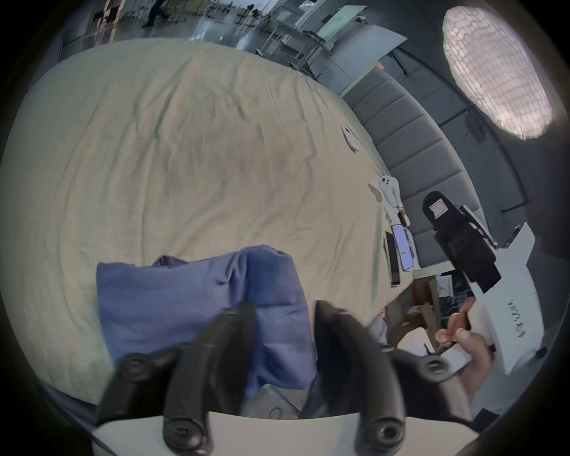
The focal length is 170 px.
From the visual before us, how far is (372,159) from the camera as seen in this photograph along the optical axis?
0.63 metres

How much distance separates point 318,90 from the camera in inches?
26.07

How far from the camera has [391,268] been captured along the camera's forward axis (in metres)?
0.41

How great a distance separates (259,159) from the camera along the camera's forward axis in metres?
0.28

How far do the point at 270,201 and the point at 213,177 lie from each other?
0.10m

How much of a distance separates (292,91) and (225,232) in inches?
23.55

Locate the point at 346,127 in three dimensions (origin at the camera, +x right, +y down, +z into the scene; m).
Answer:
(0.256, -0.425, 0.602)

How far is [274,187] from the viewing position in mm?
282

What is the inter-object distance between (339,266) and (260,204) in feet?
0.60

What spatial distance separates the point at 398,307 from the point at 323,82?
3.66 m

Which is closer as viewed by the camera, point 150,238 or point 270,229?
point 150,238

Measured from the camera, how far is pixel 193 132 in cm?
22.7

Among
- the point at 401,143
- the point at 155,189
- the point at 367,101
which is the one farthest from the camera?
the point at 367,101

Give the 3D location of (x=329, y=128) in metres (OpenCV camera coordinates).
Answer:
(0.152, -0.350, 0.509)

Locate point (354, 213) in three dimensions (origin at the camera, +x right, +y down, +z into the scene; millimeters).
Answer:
(169, -37, 392)

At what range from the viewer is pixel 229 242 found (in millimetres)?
209

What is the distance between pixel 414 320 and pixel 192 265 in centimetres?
191.2

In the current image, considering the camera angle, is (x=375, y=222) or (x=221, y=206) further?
(x=375, y=222)

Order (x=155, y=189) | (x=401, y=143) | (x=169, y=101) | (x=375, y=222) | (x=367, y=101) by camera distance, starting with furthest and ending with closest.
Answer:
1. (x=367, y=101)
2. (x=401, y=143)
3. (x=375, y=222)
4. (x=169, y=101)
5. (x=155, y=189)

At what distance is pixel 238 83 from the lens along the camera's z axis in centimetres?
34.3

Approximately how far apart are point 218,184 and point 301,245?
0.521 feet

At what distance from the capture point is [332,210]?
13.67 inches
